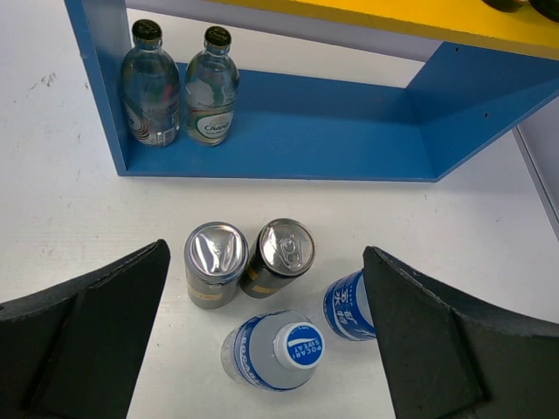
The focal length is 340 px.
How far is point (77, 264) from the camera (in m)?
0.39
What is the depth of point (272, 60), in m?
0.60
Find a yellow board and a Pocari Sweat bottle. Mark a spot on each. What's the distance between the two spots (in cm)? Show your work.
Yellow board: at (466, 22), depth: about 31.0 cm
Pocari Sweat bottle: at (272, 353), depth: about 24.0 cm
Gap in the image plane: about 32.7 cm
Depth gap = 31.0 - 24.0 = 7.0 cm
Total distance = sqrt(gap in the image plane^2 + depth gap^2) = sqrt(32.7^2 + 7.0^2) = 33.4 cm
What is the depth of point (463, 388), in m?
0.07
